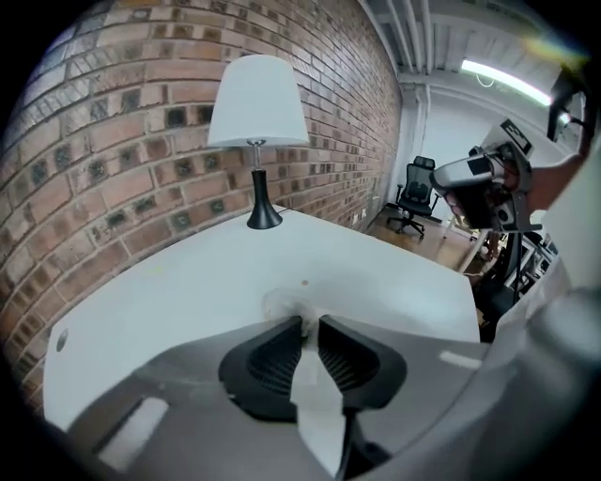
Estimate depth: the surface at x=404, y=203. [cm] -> The surface at x=404, y=203 sits about 183.3 cm away.
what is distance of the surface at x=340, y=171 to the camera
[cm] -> 80.0 cm, roughly.
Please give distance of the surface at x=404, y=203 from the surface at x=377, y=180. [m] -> About 0.655 m.
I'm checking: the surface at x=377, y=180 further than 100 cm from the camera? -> Yes.
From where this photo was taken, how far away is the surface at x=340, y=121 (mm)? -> About 613 mm.
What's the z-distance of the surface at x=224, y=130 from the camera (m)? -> The camera is 0.178 m from the surface at x=224, y=130.
